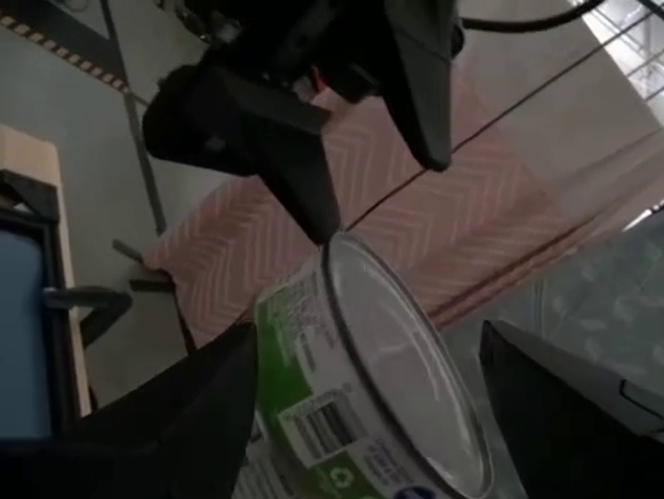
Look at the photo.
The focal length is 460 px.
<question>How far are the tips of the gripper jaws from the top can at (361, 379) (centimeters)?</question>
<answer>1.0 centimeters</answer>
